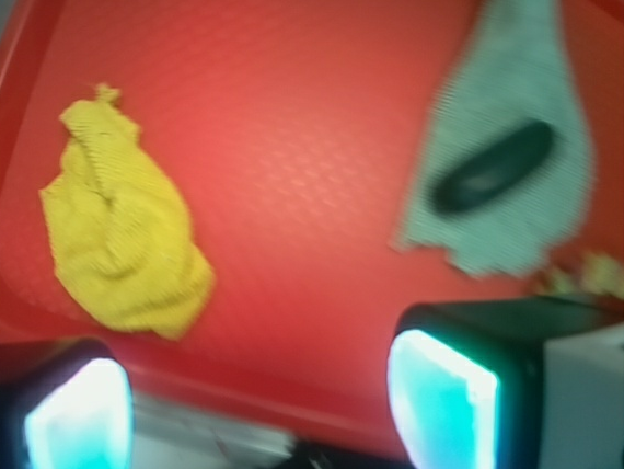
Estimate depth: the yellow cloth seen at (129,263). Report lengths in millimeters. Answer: Roughly 138 millimeters from the viewpoint.
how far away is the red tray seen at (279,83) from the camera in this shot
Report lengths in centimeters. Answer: I'd estimate 18.2 centimeters.
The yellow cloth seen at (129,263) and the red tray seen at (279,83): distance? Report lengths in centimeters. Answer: Somewhere around 11.4 centimeters.
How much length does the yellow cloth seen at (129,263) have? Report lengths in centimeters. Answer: 10.2 centimeters.
